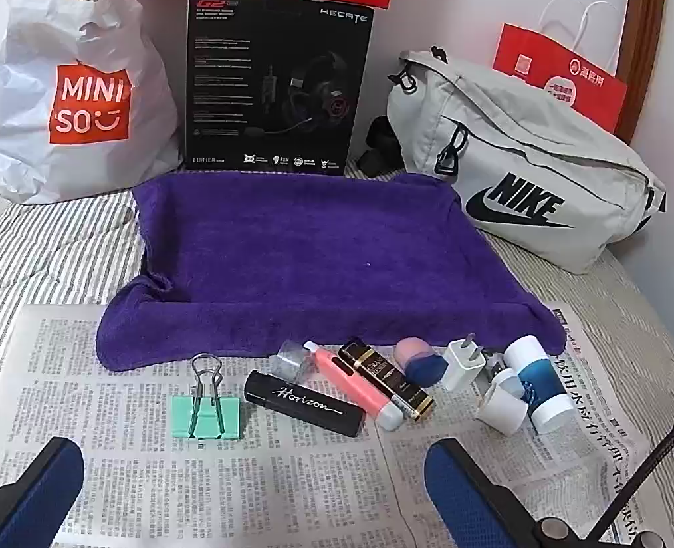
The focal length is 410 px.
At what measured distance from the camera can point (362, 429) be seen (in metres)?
0.259

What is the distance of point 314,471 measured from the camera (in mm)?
227

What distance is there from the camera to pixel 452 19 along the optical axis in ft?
1.709

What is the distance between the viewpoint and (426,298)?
37.2 centimetres

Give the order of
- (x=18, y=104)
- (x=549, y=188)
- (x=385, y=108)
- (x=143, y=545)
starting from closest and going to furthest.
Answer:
(x=143, y=545) < (x=18, y=104) < (x=549, y=188) < (x=385, y=108)

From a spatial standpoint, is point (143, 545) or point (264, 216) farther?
point (264, 216)

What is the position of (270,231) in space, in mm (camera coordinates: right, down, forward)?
(-66, -43, 406)

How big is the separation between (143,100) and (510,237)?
18.07 inches

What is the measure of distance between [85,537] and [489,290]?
39.2cm

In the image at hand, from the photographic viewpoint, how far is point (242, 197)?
0.426 m

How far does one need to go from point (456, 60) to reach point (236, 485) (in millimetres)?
521

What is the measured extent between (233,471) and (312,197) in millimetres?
312

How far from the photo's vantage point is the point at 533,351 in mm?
307

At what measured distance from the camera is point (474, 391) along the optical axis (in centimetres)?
30.6

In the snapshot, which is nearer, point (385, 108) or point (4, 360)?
point (4, 360)

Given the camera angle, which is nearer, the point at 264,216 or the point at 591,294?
the point at 264,216

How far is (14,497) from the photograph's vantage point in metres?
0.056

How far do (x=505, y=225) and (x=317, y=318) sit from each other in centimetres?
32.0

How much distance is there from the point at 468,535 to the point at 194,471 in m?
0.181

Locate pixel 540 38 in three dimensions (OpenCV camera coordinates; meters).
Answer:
(0.311, -0.342, 0.468)

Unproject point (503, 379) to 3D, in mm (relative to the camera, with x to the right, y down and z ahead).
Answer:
(134, 77, 296)

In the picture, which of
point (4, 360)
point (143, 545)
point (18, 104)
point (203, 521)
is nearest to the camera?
point (143, 545)

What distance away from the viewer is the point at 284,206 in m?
0.441
